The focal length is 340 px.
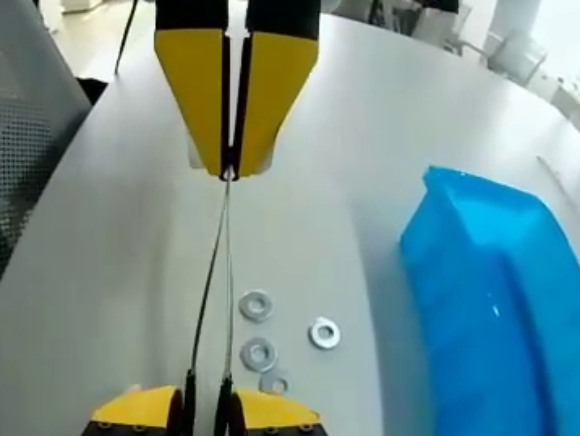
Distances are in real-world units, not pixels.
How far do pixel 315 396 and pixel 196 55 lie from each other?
0.14 meters

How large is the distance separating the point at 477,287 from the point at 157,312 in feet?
0.47

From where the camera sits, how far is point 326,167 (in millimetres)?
244

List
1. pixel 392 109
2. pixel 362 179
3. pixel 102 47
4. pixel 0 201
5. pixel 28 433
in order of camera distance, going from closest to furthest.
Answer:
1. pixel 28 433
2. pixel 0 201
3. pixel 362 179
4. pixel 392 109
5. pixel 102 47

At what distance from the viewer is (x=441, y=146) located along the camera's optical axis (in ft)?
1.05

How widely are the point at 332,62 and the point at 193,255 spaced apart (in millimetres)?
355

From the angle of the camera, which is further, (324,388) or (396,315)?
(396,315)

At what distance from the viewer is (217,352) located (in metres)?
0.14

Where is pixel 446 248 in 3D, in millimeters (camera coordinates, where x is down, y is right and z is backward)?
(14, 79, -158)

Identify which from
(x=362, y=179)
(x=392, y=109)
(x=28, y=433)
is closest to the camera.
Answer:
(x=28, y=433)

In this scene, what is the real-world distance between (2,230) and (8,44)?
0.456 ft

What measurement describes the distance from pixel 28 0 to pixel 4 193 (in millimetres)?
159

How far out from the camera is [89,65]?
1826mm

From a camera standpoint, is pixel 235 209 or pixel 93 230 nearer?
pixel 93 230

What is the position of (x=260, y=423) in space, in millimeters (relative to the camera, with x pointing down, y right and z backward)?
(55, -5, -80)

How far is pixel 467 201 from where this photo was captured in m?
0.19

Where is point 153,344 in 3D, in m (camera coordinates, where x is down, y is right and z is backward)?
(0.054, -0.056, -0.129)

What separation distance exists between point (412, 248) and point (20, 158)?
0.26 metres

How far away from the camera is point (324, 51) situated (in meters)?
0.45

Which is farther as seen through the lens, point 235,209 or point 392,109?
point 392,109

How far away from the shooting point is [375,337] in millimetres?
158

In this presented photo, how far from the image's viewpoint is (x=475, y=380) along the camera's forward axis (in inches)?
4.63

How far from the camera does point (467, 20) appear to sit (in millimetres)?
2572
